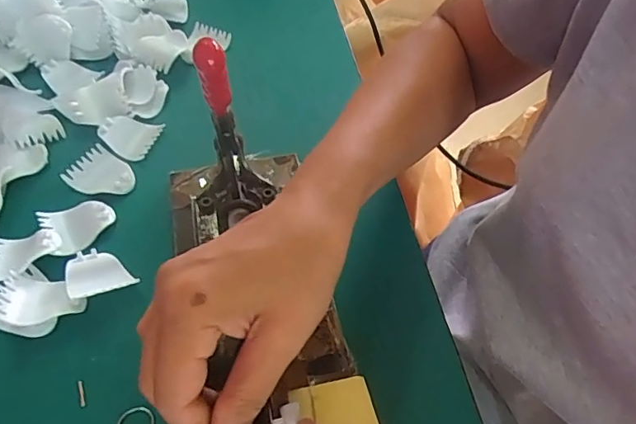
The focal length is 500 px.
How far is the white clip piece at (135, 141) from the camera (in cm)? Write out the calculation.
Edges: (97, 128), (164, 128)
Actual span ≈ 5.3 cm
Span in pixels = 164 − 97 = 67 px
Depth = focal length × actual span / span in pixels = 500 × 5.3 / 67 = 39.6 cm
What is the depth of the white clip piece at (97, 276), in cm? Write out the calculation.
Edges: (69, 298), (138, 278)
Actual span ≈ 4.6 cm
Span in pixels = √((138 − 69)² + (298 − 278)²) = 72 px
Depth = focal length × actual span / span in pixels = 500 × 4.6 / 72 = 31.9 cm
